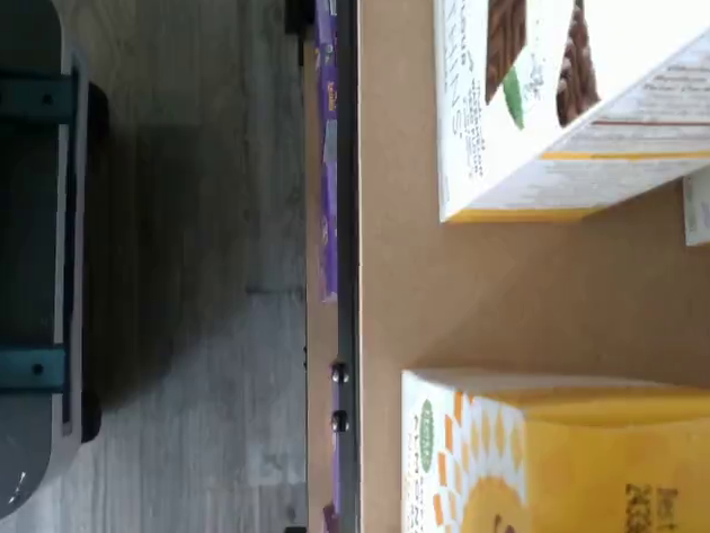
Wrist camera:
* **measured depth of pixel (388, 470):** 24 centimeters
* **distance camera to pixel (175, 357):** 94 centimeters
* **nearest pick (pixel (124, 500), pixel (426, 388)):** pixel (426, 388)
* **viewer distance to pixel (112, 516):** 91 centimeters
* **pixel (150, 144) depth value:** 97 centimeters
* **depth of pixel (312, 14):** 89 centimeters
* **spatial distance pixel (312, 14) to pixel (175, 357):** 49 centimeters
